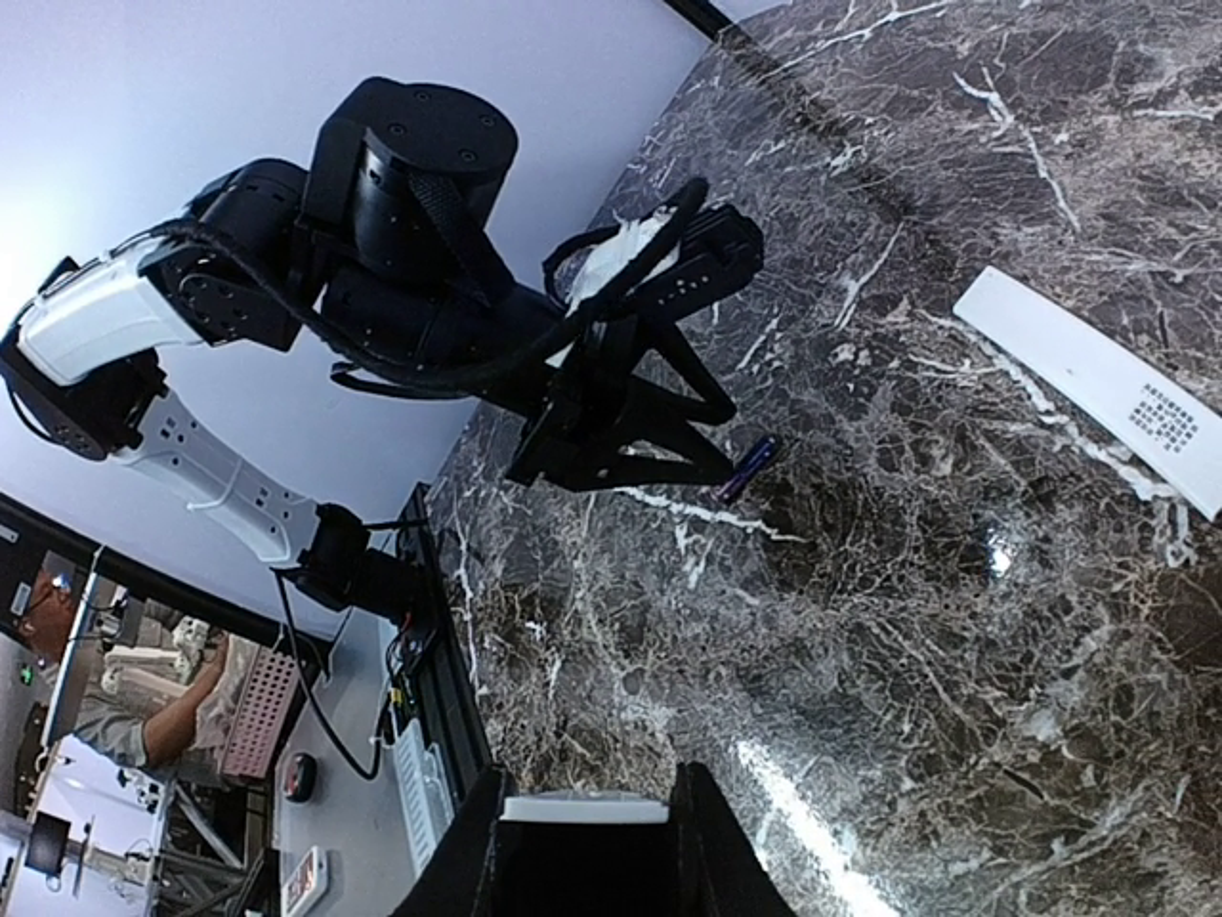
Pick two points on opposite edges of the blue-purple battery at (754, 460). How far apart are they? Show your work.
Real size ~ 4.5 cm
Endpoints: (719, 499), (776, 438)
Size in the image = sqrt((776 - 719)**2 + (499 - 438)**2) = 83 px
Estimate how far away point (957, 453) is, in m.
0.232
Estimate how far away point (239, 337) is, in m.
0.264
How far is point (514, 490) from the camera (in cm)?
57.0
